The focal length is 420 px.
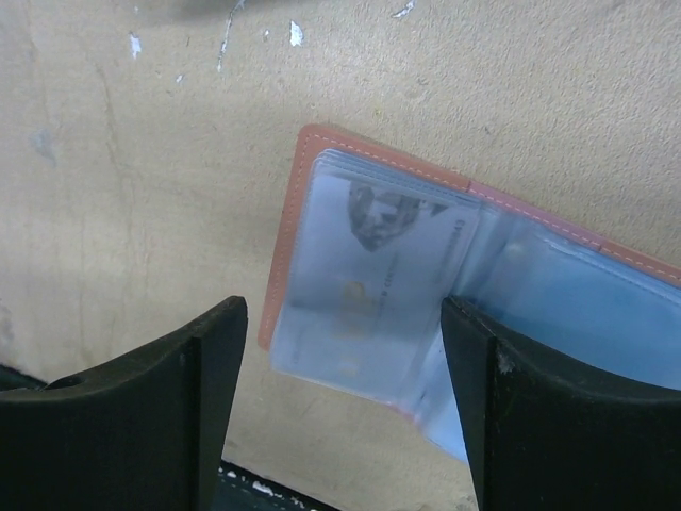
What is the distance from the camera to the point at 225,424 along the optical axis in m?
0.123

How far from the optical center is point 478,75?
120mm

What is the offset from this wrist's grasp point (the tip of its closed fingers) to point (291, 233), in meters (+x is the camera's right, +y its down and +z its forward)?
(-0.021, -0.027, 0.018)

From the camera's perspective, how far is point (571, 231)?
125 millimetres

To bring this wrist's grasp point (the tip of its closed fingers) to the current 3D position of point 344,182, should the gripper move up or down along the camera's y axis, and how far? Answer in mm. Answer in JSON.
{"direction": "up", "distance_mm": 41}

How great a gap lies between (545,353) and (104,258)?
8.53 inches

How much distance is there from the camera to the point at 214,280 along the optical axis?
19.5 centimetres

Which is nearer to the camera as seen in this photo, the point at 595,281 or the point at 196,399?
the point at 196,399

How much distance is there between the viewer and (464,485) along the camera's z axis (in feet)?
0.612

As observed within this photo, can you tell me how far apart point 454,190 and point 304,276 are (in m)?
0.062

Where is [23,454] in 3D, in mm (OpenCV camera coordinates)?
(-41, 24, 52)

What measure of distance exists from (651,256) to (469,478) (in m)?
0.121

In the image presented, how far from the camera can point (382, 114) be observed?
135 mm

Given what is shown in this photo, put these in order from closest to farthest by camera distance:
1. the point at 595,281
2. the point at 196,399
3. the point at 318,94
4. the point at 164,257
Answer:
the point at 196,399
the point at 595,281
the point at 318,94
the point at 164,257

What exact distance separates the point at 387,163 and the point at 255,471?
0.661 feet

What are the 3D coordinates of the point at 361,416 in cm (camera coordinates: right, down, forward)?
(0.6, 7.2, 19.4)

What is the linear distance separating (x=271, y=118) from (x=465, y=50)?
0.229 feet

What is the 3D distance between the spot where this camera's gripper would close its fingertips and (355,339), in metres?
0.020

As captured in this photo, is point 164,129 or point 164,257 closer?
point 164,129

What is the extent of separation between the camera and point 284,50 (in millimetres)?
139

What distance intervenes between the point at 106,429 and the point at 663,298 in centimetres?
13.8

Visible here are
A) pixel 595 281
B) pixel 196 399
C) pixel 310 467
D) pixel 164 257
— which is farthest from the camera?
pixel 310 467

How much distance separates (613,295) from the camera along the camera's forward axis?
120 millimetres

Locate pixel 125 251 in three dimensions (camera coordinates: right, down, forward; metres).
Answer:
(-0.114, -0.005, 0.212)

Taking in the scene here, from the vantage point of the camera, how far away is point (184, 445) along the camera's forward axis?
0.093 m

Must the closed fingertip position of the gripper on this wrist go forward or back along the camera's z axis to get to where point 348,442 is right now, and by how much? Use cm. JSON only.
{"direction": "forward", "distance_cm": 5.5}

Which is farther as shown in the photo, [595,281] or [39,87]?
[39,87]
